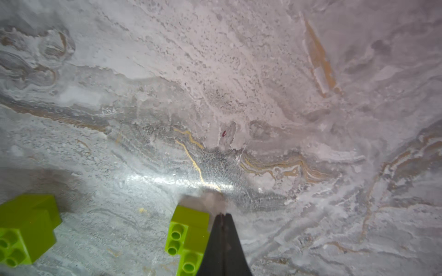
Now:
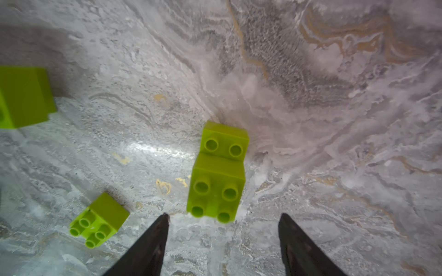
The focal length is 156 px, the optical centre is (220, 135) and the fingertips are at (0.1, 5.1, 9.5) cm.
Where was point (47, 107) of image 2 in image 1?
[53, 225]
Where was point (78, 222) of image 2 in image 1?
out of view
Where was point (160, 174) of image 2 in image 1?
[146, 263]
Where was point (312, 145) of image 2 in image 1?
[264, 237]
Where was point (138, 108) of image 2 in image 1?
[126, 217]
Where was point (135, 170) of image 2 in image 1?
[125, 260]
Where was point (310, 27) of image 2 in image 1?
[248, 163]
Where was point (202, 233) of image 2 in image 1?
out of view
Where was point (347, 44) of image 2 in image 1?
[276, 172]
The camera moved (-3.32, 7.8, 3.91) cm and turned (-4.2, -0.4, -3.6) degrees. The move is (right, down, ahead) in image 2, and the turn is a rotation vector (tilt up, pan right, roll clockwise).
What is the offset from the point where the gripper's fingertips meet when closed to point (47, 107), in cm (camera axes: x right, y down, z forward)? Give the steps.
In image 1: (53, 225)
Lens distortion: small, but non-square pixels can throw off triangulation
Estimated depth ≈ 11.7 cm
Right of the camera ≈ -13.1 cm
Down from the camera ≈ -1.9 cm
From the fingertips = (right, down, depth) - fingertips = (-13.1, -1.9, 11.7) - (0.1, 5.1, 9.5) = (-13.2, -7.0, 2.2) cm
Between the fingers? no
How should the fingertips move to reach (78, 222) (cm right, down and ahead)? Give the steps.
In image 1: out of view, so can't triangulate
Estimated depth ≈ 13.5 cm
Right of the camera ≈ -12.4 cm
Down from the camera ≈ 7.1 cm
From the fingertips = (right, down, depth) - fingertips = (-12.4, 7.1, 13.5) - (0.1, 5.1, 9.5) = (-12.5, 2.0, 4.0) cm
Between the fingers? no
